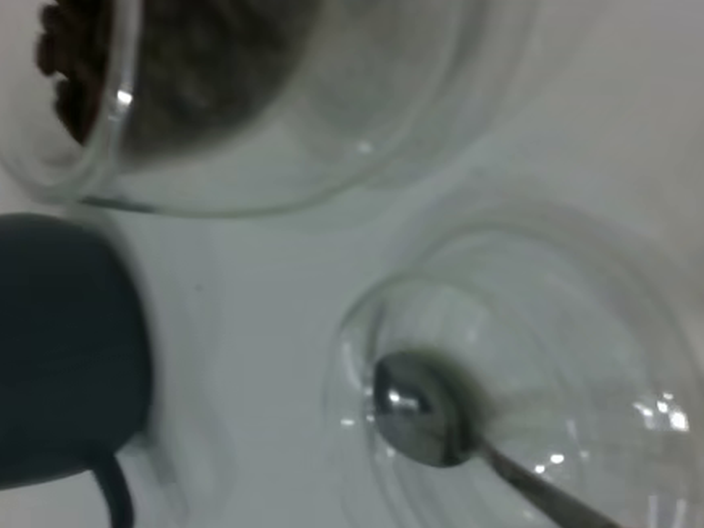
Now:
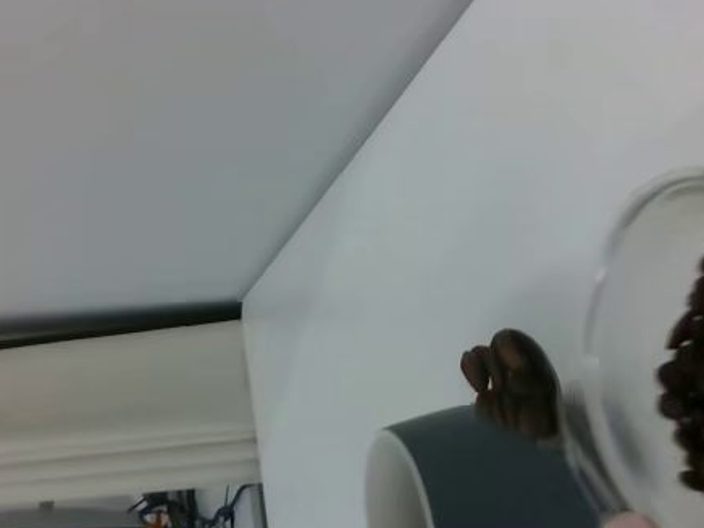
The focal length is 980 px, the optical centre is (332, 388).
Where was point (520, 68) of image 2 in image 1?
out of view
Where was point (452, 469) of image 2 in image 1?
out of view
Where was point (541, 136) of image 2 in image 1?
out of view
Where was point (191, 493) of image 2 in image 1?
out of view
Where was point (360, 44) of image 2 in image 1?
out of view
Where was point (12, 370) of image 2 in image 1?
out of view
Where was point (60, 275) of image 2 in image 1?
out of view
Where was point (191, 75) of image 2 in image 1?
out of view
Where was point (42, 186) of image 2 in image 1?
out of view
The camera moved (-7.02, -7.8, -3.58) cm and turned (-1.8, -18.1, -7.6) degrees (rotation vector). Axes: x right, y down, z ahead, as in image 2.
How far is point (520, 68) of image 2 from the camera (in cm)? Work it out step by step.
In image 1: out of view, so can't triangulate
Depth by eye ~ 43.2 cm
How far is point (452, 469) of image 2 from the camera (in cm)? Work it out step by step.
In image 1: out of view, so can't triangulate
Depth by eye ~ 35.5 cm
